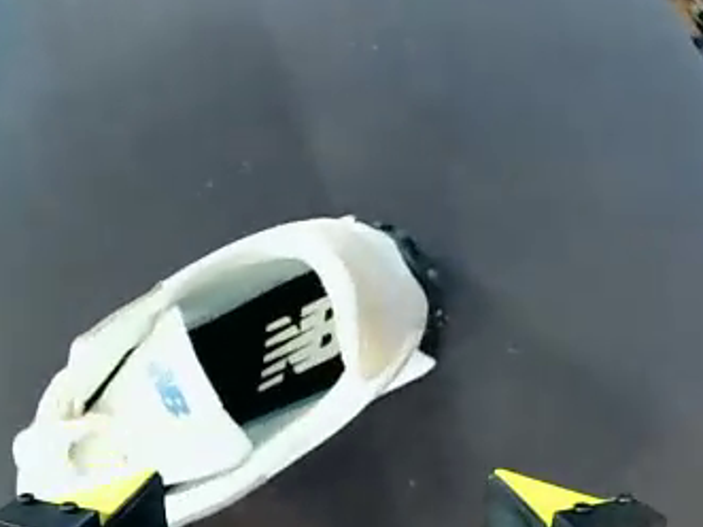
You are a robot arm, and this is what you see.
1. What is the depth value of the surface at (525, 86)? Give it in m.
approximately 0.255 m
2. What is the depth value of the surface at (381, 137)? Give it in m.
approximately 0.261 m
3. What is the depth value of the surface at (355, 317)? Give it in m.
approximately 0.136 m
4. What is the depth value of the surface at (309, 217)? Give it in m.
approximately 0.259 m
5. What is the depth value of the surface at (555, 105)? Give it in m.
approximately 0.251 m
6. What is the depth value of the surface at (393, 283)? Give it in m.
approximately 0.153 m
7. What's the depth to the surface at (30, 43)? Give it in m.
approximately 0.321 m
